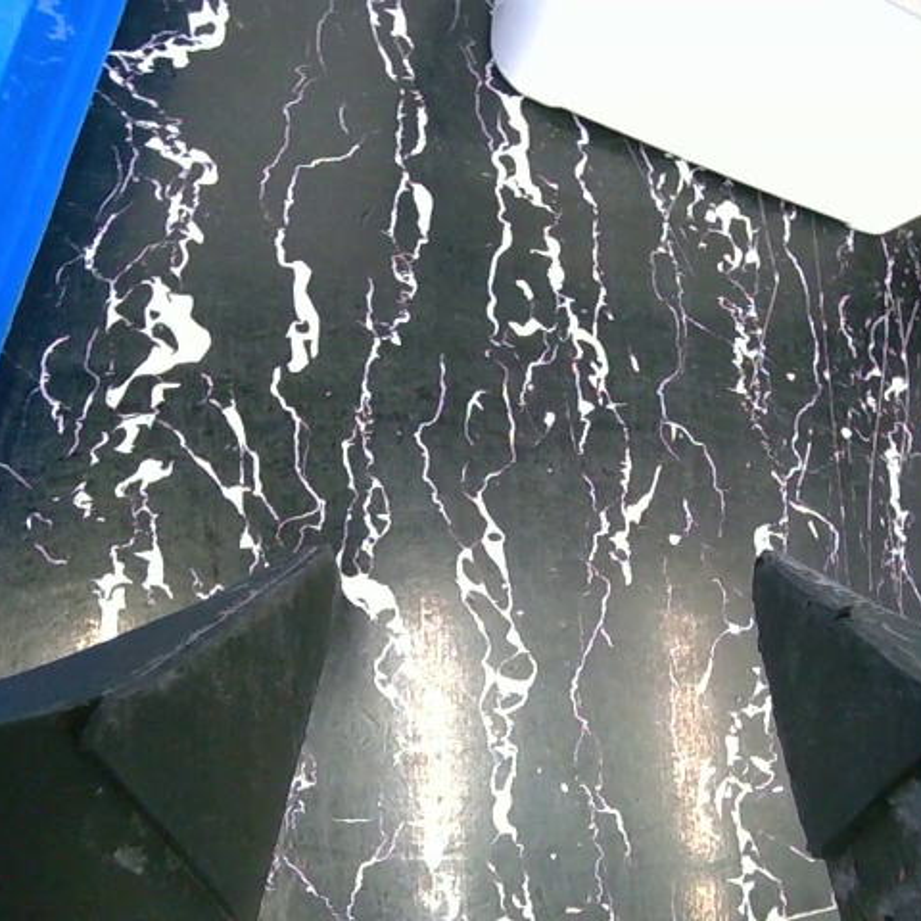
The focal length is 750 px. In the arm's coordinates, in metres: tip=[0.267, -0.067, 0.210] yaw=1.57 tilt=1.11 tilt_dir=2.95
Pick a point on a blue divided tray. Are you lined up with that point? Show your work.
Blue divided tray: at (16, 62)
Going straight down, the gripper lands at: (382, 595)
Gap right in the image ≈ -0.140 m
Gap up in the image ≈ 0.164 m
Image right, in the arm's axes = (cos(yaw), sin(yaw)) = (cos(1.57), sin(1.57)) = (0.001, 1.000)
Image up, in the arm's axes = (-sin(yaw), cos(yaw)) = (-1.000, 0.001)
Move = gap right × image right + gap up × image up = -0.140 × (0.001, 1.000) + 0.164 × (-1.000, 0.001) = (-0.164, -0.140) m
Target = tip + move = (0.267, -0.067) + (-0.164, -0.140) = (0.103, -0.207) m
Distance to move = √((-0.164)² + (-0.140)²) = 0.216 m
Lined up (within 0.02 m)? 0.216 ≥ 0.02, so no
